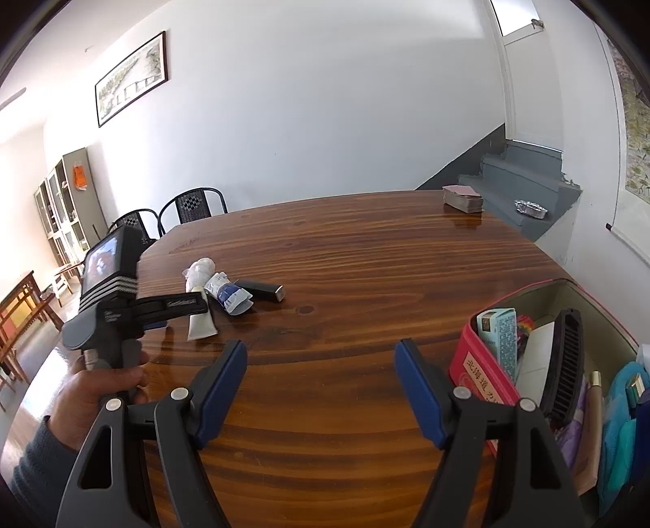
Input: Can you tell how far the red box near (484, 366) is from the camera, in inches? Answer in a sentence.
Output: The red box near (484, 366) lies at roughly 5.5 inches from the camera.
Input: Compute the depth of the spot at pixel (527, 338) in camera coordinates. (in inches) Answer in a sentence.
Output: Relative to the camera, the spot at pixel (527, 338) sits at a depth of 6.4 inches.
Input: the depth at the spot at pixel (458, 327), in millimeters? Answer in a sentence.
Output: The z-distance from the camera to the spot at pixel (458, 327) is 236 millimeters.
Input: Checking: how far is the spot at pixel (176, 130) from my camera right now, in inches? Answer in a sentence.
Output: Along the camera's viewing axis, the spot at pixel (176, 130) is 65.2 inches out.
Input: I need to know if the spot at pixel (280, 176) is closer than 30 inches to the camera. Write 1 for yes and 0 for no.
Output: 0
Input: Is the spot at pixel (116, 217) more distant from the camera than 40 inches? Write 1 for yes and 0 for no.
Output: 1
